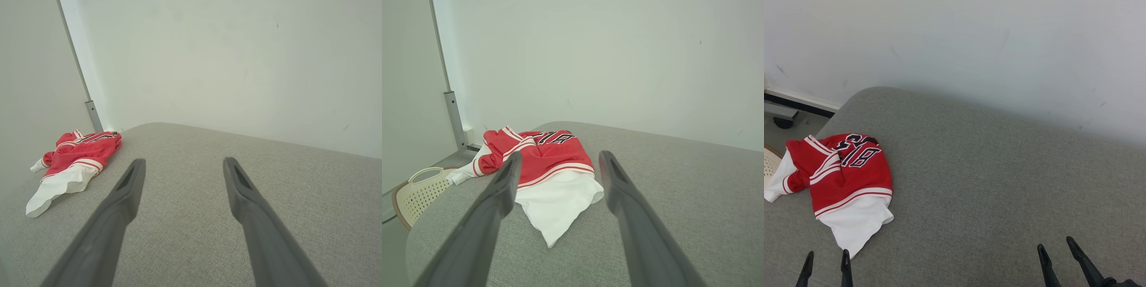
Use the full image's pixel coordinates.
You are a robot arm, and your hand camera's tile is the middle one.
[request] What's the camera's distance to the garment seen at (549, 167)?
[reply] 12.6in
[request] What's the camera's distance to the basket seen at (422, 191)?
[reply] 27.4in
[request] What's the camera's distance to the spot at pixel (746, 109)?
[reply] 23.9in
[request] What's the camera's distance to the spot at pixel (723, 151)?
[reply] 17.5in
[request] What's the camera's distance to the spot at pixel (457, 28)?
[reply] 32.1in
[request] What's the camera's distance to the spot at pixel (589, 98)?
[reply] 29.5in
